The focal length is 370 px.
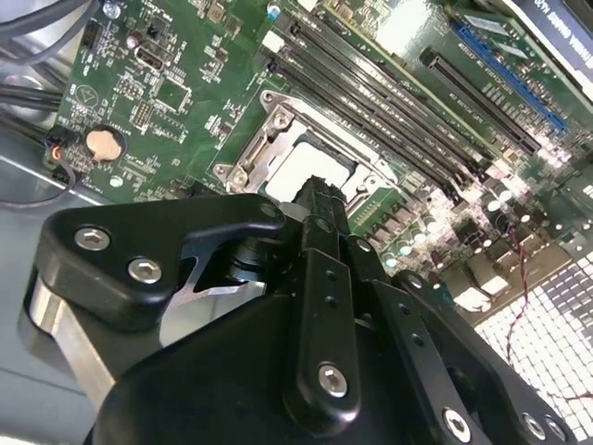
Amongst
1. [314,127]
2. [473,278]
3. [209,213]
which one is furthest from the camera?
[473,278]

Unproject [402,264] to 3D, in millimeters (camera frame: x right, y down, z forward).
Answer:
(83, 34, 281)

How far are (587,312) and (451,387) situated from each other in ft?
0.653

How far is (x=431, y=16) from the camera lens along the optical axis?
0.182 m

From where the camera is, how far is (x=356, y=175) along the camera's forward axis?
229 millimetres

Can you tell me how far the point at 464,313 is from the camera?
0.279 meters

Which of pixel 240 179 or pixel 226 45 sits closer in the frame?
pixel 226 45

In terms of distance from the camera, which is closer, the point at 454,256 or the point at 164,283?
the point at 164,283

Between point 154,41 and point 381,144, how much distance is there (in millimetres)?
137

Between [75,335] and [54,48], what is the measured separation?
134 mm

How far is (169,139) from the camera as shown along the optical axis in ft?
0.728

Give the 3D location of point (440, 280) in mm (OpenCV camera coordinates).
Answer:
(112, 46, 282)

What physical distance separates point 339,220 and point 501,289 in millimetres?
183

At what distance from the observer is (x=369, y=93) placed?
20.3 centimetres

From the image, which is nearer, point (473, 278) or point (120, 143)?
point (120, 143)

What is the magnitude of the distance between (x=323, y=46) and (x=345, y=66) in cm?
1.5

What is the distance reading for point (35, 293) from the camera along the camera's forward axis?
0.071 metres

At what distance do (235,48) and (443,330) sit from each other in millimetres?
167

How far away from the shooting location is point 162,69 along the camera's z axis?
0.197 m

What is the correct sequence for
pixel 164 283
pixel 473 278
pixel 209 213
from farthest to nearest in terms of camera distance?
1. pixel 473 278
2. pixel 209 213
3. pixel 164 283

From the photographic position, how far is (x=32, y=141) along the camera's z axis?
0.236m

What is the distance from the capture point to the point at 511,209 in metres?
0.250

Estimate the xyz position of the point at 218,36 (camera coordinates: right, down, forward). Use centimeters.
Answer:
(-3.9, -9.5, 18.8)
